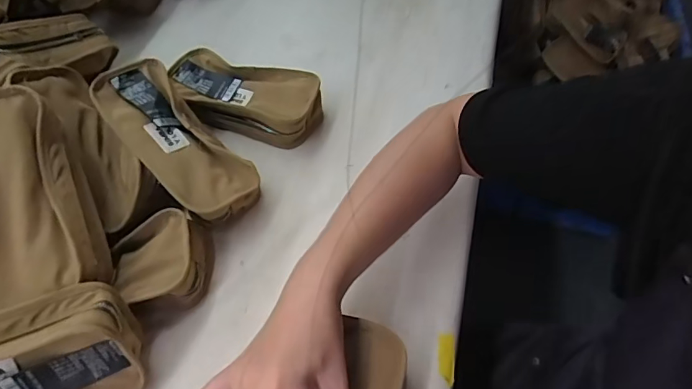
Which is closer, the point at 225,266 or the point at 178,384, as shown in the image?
the point at 178,384

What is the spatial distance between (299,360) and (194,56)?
1.422 ft

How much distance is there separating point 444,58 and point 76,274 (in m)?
0.524

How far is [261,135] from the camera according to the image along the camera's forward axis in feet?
1.813

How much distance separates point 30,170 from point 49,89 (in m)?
0.123

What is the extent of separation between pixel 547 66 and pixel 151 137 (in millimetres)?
939

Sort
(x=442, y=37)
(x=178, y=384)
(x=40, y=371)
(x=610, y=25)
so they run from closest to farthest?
(x=40, y=371)
(x=178, y=384)
(x=442, y=37)
(x=610, y=25)

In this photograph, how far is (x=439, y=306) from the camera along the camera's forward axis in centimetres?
43.1

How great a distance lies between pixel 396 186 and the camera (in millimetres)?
379

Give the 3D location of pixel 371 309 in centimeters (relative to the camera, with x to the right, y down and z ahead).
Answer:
(2.3, 10.3, 42.5)

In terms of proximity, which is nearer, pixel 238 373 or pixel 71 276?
pixel 238 373

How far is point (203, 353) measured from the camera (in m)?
0.408

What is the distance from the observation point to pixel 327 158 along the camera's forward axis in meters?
0.542

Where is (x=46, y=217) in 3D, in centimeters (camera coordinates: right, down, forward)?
(-24.6, 1.9, 39.0)

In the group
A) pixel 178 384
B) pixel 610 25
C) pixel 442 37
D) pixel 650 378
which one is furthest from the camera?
pixel 610 25

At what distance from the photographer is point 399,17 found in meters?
0.663

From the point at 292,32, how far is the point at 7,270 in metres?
0.602

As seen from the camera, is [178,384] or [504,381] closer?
[178,384]

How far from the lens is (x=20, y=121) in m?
0.398

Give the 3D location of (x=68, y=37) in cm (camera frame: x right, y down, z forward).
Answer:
(-31.9, -18.1, 54.7)

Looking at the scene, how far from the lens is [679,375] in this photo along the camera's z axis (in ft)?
0.874

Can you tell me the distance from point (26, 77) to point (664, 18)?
124.3 centimetres

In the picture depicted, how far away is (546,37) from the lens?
1.105 m
